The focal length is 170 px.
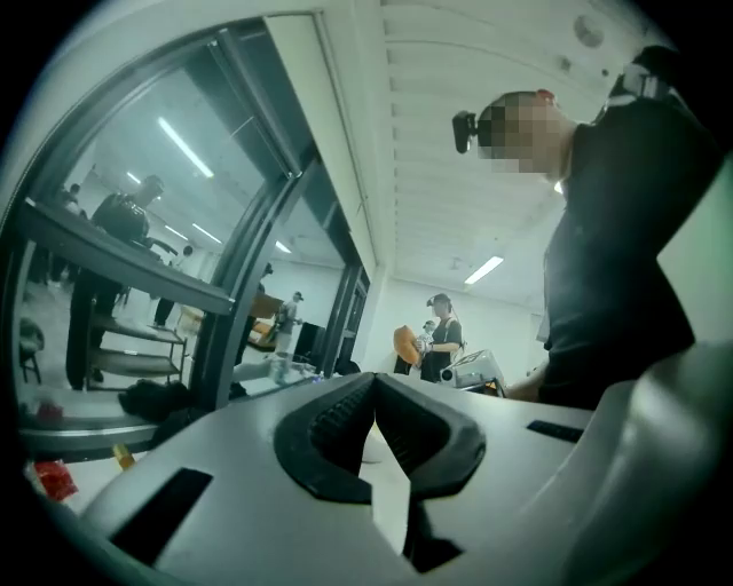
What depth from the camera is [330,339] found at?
224.2cm

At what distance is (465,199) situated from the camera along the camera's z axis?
1822 millimetres

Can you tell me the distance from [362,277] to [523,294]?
391.2 cm

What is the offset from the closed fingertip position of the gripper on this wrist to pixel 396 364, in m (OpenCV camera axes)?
(0.578, 1.517, 3.427)

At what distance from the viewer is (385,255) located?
312.2 cm

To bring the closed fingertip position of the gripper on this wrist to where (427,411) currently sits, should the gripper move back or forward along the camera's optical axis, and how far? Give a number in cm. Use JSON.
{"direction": "back", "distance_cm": 4.5}

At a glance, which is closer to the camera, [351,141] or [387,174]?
[351,141]

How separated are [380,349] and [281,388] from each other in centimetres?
289.6

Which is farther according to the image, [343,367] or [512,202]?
[343,367]

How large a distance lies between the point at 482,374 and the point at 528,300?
16.886ft

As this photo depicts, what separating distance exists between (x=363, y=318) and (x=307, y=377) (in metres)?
1.598

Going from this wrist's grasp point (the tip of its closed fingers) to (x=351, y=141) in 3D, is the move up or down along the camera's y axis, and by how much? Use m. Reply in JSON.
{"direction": "up", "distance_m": 1.318}

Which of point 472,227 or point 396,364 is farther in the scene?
point 396,364

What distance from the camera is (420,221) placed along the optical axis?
8.012ft

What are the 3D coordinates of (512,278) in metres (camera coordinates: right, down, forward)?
(2.965, -0.276, 2.987)

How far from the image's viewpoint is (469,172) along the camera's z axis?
1472mm

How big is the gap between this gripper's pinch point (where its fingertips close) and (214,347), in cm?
90.9

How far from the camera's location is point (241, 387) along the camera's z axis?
103.6 centimetres

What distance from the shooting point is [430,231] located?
2593 mm

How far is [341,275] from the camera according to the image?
2510mm

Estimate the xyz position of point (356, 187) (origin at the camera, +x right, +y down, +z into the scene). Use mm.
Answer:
(-132, -1080, 1614)

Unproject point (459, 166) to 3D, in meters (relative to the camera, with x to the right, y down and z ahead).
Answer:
(0.942, -1.316, 1.452)

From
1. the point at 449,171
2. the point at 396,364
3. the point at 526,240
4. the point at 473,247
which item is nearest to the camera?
the point at 449,171

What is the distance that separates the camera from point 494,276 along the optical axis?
3.155 metres

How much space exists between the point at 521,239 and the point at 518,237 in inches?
3.16

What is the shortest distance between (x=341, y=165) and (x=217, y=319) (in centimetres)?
137.4

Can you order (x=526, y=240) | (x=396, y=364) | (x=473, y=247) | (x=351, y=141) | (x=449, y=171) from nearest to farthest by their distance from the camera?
(x=351, y=141), (x=449, y=171), (x=526, y=240), (x=473, y=247), (x=396, y=364)
